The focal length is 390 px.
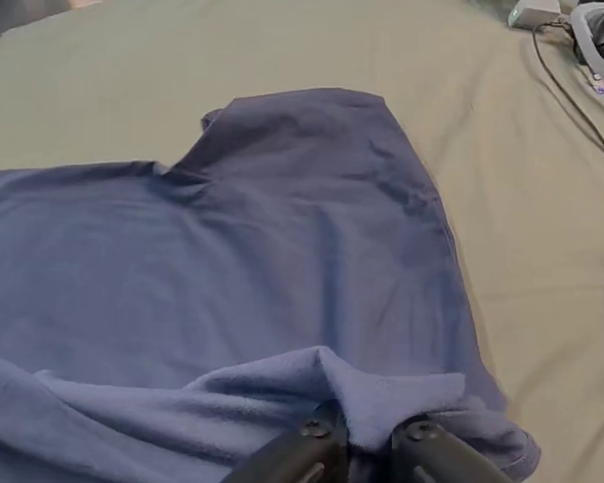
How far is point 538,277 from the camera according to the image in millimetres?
252

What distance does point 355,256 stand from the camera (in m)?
0.28

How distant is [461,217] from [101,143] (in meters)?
0.38

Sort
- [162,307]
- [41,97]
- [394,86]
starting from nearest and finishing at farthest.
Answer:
[162,307] → [394,86] → [41,97]

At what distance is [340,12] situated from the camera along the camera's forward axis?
56.6 cm

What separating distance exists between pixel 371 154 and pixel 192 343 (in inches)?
8.07

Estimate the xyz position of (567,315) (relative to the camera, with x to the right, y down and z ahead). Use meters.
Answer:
(0.185, 0.054, 0.230)

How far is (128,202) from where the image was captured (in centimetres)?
34.1

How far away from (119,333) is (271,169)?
17.5 cm

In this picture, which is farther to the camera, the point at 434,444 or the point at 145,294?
the point at 145,294

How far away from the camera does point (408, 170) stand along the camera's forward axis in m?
0.31

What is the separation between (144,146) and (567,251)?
412 millimetres

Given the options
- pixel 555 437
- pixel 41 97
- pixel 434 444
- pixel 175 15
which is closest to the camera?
pixel 434 444

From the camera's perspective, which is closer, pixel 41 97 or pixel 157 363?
pixel 157 363

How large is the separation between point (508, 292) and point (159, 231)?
0.28m

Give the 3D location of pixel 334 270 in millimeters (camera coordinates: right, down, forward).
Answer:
(23, 20, 274)

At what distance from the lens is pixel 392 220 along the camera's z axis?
0.29 meters

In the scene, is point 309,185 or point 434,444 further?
point 309,185

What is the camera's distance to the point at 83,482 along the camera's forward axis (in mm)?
180

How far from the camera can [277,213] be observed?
0.31 metres

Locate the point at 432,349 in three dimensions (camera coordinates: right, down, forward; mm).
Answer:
(80, 69, 230)

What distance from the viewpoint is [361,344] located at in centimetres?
23.6
